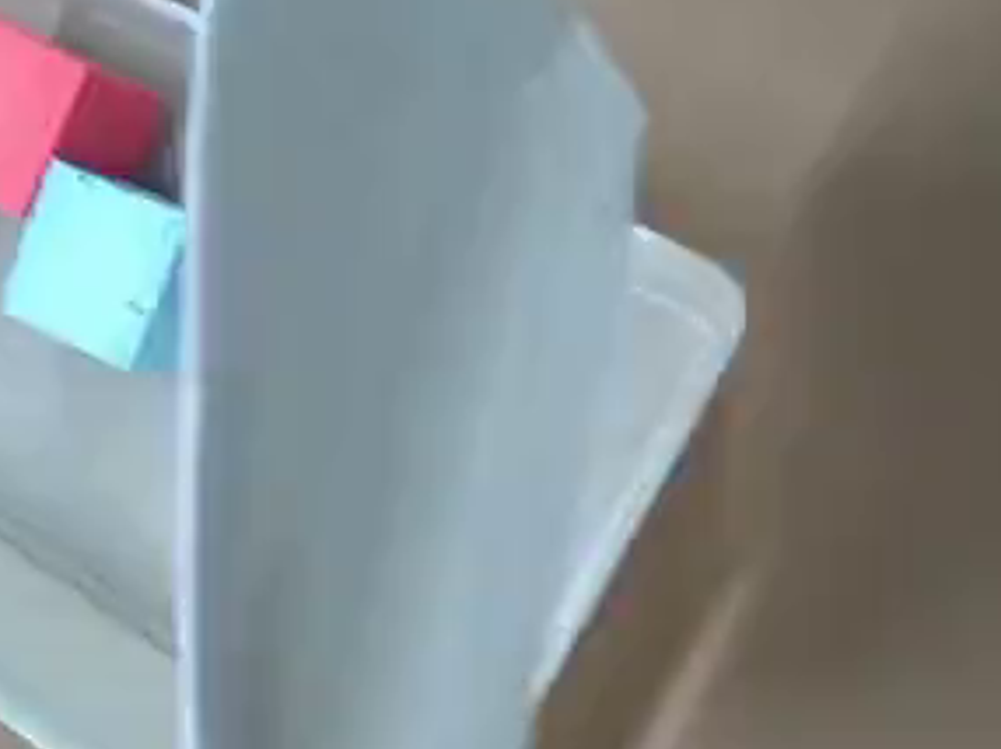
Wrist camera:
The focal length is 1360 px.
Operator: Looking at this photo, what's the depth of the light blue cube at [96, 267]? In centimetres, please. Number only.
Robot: 48.5
